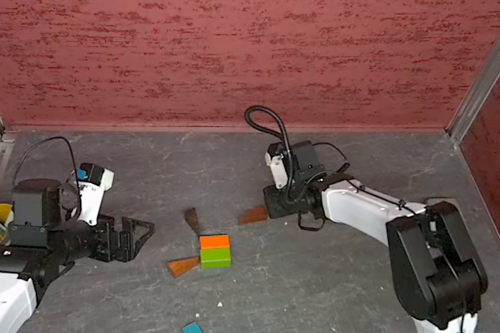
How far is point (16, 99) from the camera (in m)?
1.193
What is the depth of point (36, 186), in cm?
64.8
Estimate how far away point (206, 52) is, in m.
1.077
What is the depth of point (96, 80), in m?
1.140
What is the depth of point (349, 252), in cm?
101.3
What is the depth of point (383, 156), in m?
1.187
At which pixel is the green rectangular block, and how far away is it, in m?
(209, 258), 0.968 m
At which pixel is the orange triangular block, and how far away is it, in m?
(178, 268), 0.960 m
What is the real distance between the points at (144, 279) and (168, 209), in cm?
17.9
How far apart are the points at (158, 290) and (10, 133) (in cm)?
61.6
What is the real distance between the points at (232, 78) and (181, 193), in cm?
29.4
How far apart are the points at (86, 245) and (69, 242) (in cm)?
2.9
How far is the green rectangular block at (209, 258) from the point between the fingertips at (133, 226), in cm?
21.0
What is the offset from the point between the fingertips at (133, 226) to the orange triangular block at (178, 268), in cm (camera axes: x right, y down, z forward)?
6.9, 9.8, 13.5
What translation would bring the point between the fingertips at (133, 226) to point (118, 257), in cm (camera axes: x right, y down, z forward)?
-1.0, 3.9, -8.7
